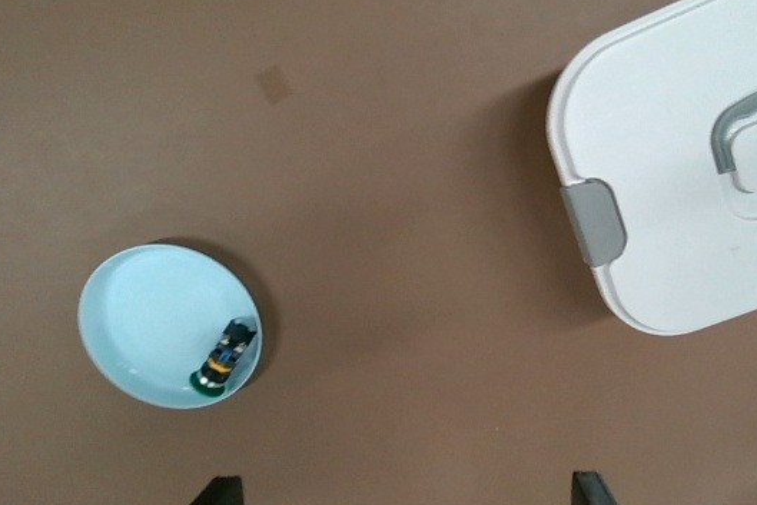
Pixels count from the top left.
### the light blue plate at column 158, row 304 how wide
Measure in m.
around 0.186 m

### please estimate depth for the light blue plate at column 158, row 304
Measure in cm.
around 58.1 cm

